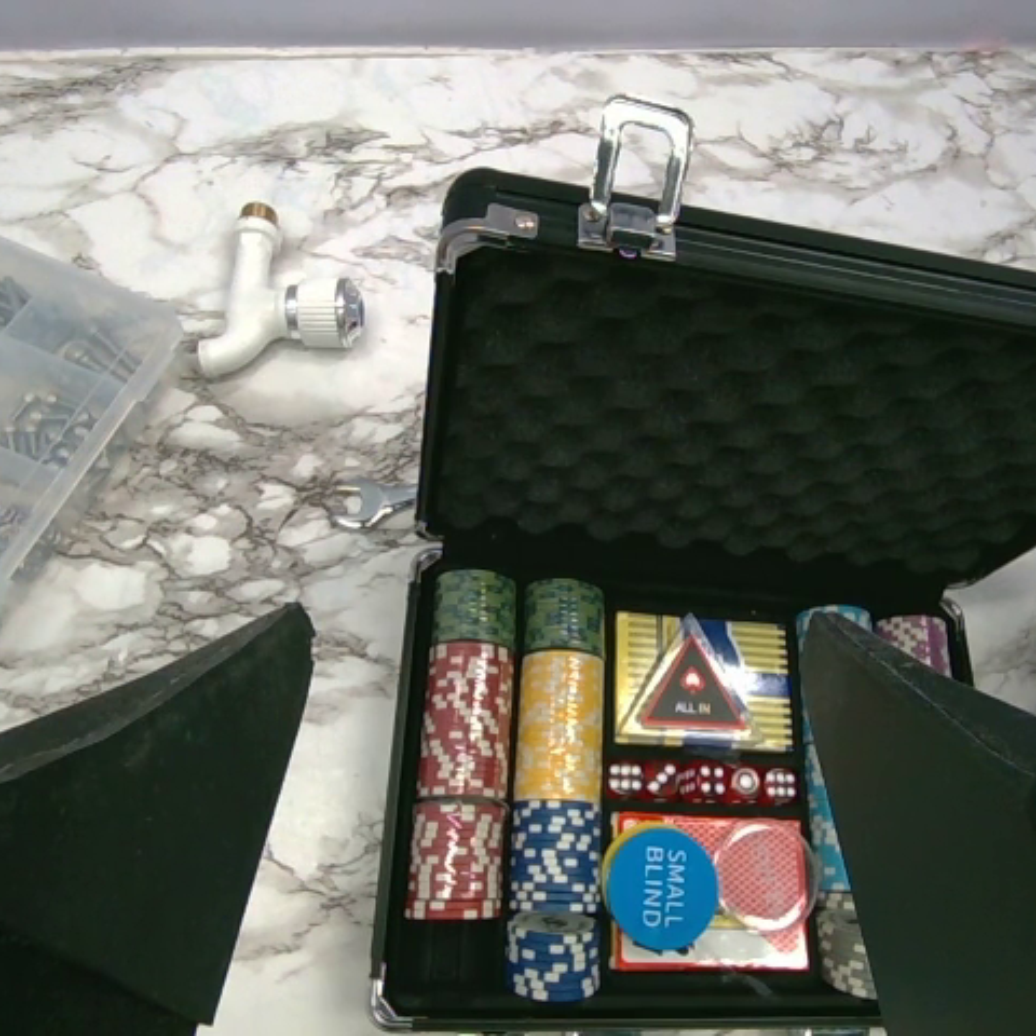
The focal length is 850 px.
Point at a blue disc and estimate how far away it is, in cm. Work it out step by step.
Location: (663, 883)
Edge pixels: (607, 889), (717, 889)
Apparent size = 717 - 607 = 110 px
Real size ≈ 4.9 cm
Depth = focal length · real size / apparent size = 850 · 4.9 / 110 = 37.9 cm
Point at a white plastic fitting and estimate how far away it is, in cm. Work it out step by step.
Location: (318, 311)
Edge pixels: (231, 289), (361, 330)
Apparent size = √((361 - 231)² + (330 - 289)²) = 136 px
Real size ≈ 7.3 cm
Depth = focal length · real size / apparent size = 850 · 7.3 / 136 = 45.6 cm
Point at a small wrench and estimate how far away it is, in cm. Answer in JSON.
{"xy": [380, 501], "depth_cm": 44.9}
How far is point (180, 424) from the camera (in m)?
0.44
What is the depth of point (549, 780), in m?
0.37
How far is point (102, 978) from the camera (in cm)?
8.5
